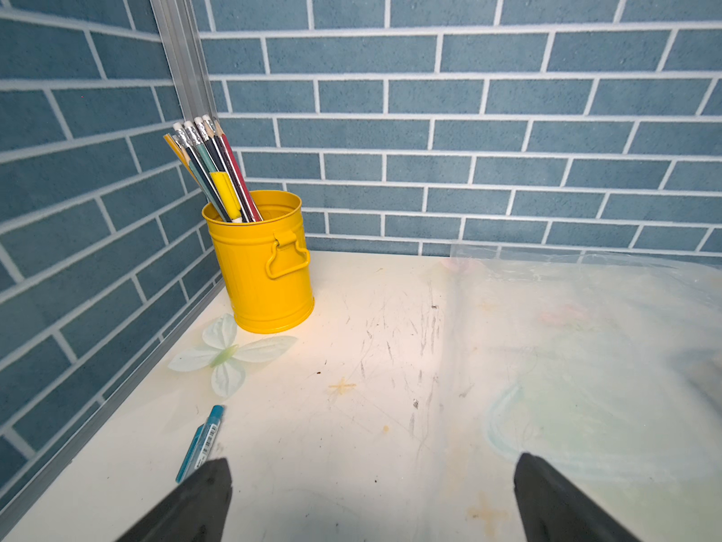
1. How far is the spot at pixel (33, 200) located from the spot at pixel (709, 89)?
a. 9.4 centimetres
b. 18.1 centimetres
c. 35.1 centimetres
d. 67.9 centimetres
d.
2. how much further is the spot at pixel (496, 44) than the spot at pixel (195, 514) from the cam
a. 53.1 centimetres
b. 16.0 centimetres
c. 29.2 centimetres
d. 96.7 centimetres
c.
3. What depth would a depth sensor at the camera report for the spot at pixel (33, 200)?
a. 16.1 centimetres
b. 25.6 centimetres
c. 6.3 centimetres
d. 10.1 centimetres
b.
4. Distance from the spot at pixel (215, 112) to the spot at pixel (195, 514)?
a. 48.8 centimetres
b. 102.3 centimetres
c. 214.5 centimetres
a.
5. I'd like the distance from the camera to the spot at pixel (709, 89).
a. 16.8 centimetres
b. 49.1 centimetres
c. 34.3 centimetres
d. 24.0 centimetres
c.
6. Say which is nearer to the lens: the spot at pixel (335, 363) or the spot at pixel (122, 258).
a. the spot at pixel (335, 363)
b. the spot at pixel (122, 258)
a.
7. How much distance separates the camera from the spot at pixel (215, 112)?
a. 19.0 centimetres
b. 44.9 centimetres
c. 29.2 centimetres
b.
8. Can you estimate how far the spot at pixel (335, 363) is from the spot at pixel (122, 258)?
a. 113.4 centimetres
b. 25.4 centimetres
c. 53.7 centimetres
b.
